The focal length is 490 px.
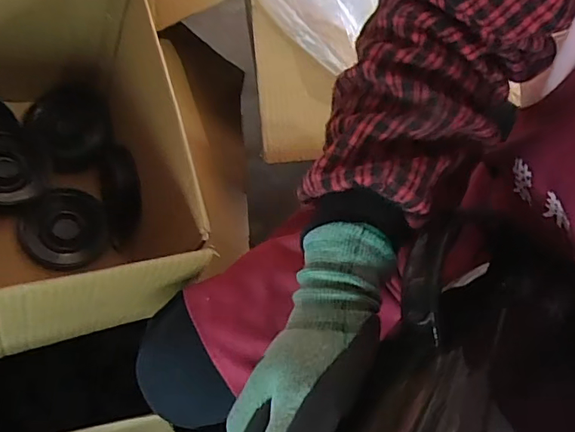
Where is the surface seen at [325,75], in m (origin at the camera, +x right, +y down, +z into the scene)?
(0.049, -0.180, 0.633)

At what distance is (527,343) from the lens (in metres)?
0.286

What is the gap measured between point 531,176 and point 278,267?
24.2 cm

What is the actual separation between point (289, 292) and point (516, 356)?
0.703 ft

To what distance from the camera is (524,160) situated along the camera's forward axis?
1.001 ft

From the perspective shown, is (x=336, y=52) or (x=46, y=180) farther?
(x=46, y=180)

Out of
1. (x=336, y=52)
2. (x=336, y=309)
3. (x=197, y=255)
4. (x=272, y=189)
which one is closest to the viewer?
(x=336, y=309)

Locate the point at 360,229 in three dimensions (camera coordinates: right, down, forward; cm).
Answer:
(3.9, 0.8, 26.7)

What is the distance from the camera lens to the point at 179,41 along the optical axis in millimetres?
791

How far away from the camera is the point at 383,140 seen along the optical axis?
281 mm

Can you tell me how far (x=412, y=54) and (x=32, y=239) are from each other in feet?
2.053

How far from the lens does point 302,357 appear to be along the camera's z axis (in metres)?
0.233

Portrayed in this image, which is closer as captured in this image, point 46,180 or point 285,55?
point 285,55

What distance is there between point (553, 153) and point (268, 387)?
19.7 centimetres

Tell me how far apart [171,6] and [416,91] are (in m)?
0.514

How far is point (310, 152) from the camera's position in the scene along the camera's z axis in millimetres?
670

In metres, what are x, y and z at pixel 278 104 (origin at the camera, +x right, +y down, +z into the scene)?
(-0.013, -0.148, 0.657)

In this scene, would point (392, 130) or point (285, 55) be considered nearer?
point (392, 130)

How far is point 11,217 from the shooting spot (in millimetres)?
704

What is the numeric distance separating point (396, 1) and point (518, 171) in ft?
0.432

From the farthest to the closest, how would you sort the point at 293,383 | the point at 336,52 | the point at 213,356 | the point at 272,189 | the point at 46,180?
the point at 272,189 → the point at 46,180 → the point at 336,52 → the point at 213,356 → the point at 293,383

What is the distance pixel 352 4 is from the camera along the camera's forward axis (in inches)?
22.12

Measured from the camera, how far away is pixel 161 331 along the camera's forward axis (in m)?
0.462
